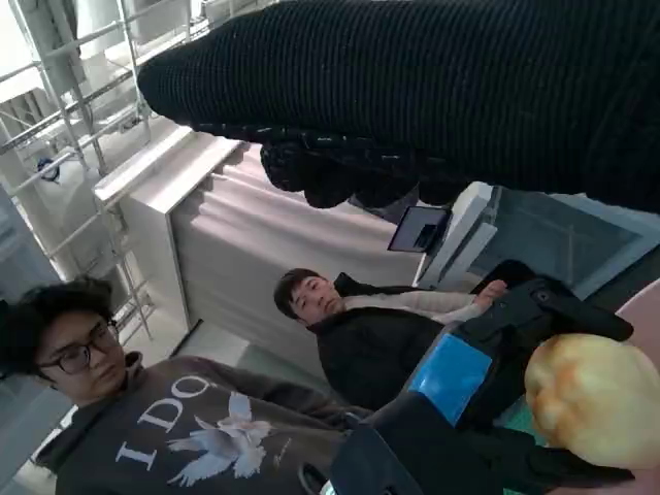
Which is farther out, the surface at (413, 300) or the surface at (76, 392)?
the surface at (413, 300)
Judging from the image, how far is the surface at (413, 300) from the surface at (611, 285), in feet?
~3.4 ft
The surface at (166, 135) is how far from the camera, in feet?
~11.3 ft
Is the camera closer to the surface at (611, 285) than to the surface at (482, 228)? True or false?
false
The surface at (184, 223) is how far from the camera, in feet?
~11.7 ft
Distance, the surface at (184, 223) to the surface at (109, 98), in feet?
~3.6 ft
